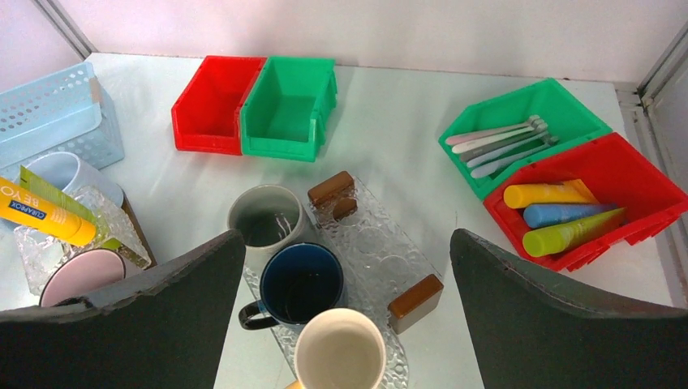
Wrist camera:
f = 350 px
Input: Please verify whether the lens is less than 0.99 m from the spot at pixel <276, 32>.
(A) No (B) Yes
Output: B
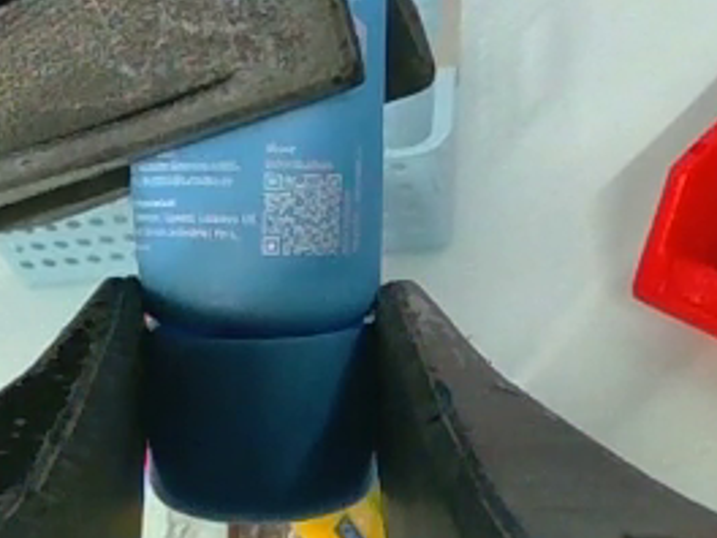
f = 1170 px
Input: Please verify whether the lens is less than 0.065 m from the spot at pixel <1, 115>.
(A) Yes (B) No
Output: B
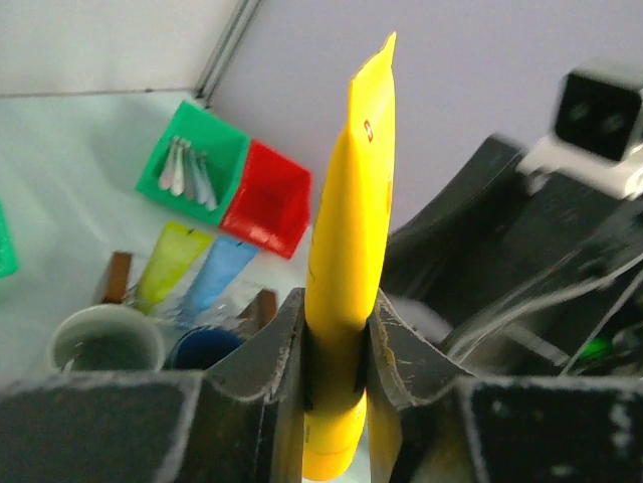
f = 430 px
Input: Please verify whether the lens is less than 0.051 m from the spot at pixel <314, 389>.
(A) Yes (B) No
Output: B
